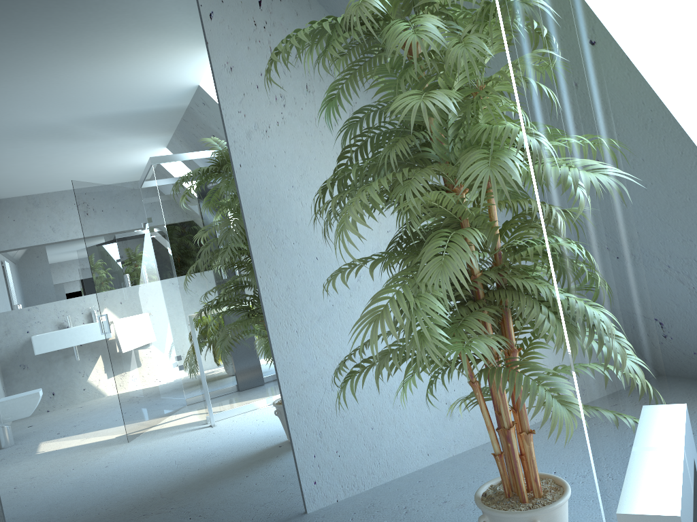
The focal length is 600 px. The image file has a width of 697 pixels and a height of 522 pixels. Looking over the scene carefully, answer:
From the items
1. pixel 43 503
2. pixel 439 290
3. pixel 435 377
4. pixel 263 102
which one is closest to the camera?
pixel 439 290

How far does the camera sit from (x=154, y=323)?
8.00 feet

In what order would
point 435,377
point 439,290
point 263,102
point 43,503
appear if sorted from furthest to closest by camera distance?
point 263,102
point 43,503
point 435,377
point 439,290

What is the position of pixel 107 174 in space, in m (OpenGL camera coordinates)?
(-0.96, 0.35, -2.41)

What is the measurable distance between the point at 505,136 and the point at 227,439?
1.76 metres

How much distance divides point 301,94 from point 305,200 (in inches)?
19.4

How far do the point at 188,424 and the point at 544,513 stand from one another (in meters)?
1.43

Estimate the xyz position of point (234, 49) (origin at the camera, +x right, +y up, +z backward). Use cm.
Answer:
(-50, 93, -264)

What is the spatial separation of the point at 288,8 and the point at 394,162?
136 centimetres

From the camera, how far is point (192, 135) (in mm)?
2556

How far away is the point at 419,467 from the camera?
9.38 ft

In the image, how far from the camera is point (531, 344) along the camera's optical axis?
1846 mm

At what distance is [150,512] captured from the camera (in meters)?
2.38

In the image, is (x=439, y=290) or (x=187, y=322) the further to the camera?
(x=187, y=322)

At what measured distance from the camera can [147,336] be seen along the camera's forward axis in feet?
7.95

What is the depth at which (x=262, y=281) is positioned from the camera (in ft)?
8.59

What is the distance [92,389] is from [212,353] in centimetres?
47

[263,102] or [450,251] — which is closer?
[450,251]

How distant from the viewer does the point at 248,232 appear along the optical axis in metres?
2.61

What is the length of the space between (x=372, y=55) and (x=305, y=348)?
142 cm

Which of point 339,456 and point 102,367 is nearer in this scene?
point 102,367

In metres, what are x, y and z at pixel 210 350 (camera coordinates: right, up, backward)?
(-0.58, -0.37, -2.52)

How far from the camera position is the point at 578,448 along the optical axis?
271 cm
